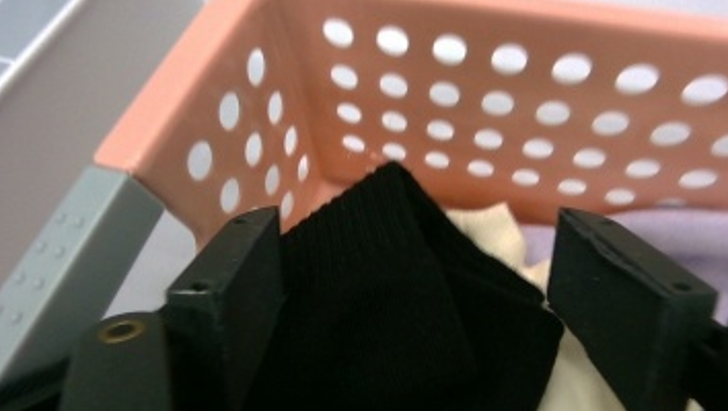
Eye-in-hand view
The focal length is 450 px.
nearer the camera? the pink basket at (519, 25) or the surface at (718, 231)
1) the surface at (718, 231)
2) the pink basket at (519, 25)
2)
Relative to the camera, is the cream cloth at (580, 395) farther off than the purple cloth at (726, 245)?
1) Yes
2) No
2)
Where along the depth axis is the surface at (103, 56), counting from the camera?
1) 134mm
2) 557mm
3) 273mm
1)
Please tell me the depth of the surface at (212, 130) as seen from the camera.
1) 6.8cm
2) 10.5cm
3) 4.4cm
2)
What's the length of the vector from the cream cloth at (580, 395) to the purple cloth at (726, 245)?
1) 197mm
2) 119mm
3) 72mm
3)
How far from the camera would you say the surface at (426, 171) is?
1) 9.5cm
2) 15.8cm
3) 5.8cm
2)
